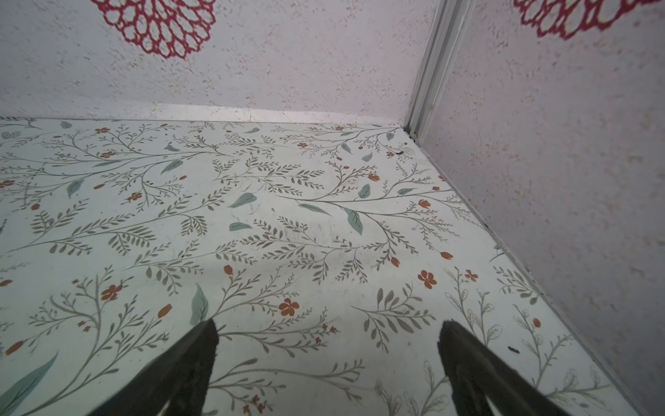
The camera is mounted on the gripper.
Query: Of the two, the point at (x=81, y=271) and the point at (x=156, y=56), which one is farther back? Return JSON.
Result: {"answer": "point at (x=156, y=56)"}
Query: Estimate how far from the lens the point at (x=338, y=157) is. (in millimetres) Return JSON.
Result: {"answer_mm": 356}
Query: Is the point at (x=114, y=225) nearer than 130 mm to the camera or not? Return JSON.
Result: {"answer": false}
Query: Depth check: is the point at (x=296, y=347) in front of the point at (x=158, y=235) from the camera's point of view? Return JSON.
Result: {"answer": true}
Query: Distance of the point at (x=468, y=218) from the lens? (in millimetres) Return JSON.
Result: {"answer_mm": 284}
